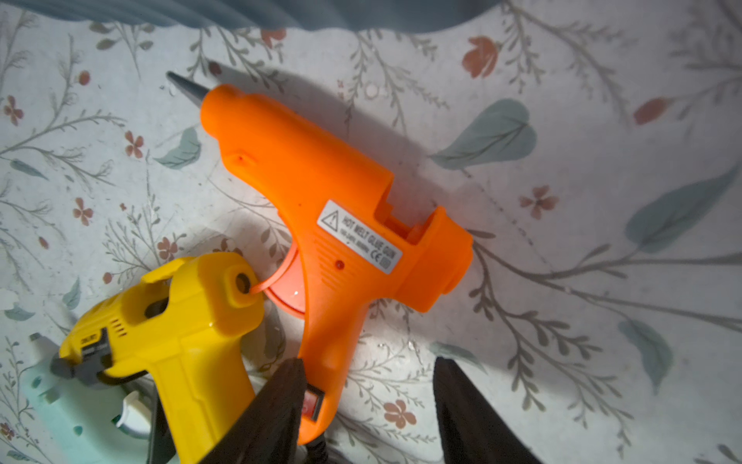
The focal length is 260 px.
alignment offset from the tool axis to the yellow glue gun at (168, 329) (millimeters):
left 79; up 9
in-plane offset from the gripper's centerline to the orange glue gun at (359, 258) (millimeters):
left 3; up 42
fingertips to the orange glue gun at (359, 258) along approach axis (millimeters):
9
